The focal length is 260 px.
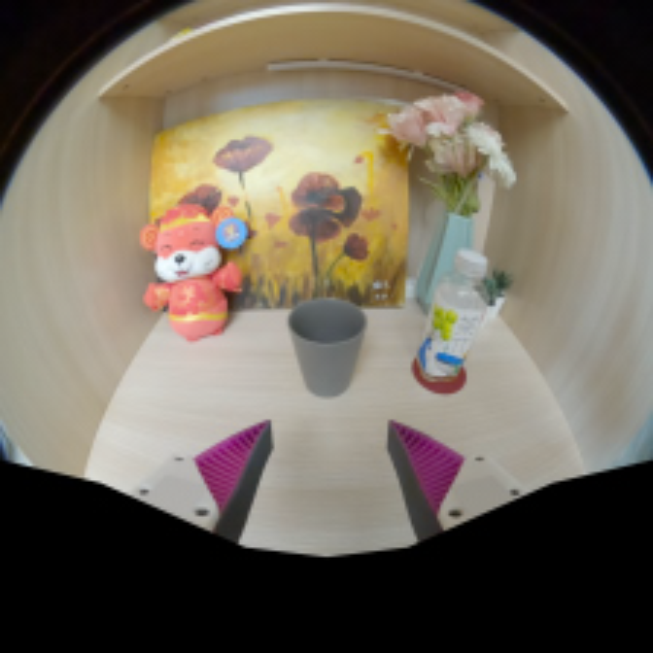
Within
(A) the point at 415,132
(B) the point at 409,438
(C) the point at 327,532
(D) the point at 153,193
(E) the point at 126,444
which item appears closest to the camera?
(B) the point at 409,438

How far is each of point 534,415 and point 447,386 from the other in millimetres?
166

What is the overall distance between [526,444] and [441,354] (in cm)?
19.2

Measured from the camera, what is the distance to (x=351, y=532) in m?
0.184

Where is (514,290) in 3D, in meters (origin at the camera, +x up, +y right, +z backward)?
(0.074, 0.391, -0.422)

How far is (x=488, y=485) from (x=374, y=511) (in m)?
0.183

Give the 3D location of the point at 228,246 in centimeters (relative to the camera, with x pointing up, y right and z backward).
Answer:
(12.9, -16.0, -38.0)

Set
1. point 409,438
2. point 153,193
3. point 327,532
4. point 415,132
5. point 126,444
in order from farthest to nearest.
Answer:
1. point 153,193
2. point 415,132
3. point 126,444
4. point 327,532
5. point 409,438

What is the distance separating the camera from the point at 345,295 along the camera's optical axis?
18.40 inches

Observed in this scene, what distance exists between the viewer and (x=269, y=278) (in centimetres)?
44.9

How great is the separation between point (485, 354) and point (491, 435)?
17.0 centimetres

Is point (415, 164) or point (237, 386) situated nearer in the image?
point (237, 386)

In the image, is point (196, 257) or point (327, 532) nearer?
point (327, 532)

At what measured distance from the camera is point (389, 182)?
1.252 ft

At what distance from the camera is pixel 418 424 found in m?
0.287

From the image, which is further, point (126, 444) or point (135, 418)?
point (135, 418)

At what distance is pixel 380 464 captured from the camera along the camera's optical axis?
246 mm

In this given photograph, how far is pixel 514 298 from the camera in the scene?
16.71 inches

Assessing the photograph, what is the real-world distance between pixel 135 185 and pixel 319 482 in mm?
559

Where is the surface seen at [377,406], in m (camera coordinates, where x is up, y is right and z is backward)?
(-0.104, 0.064, -0.311)

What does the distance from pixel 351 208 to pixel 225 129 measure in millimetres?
282

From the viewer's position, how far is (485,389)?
1.063ft

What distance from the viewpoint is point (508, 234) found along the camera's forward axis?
41.7cm
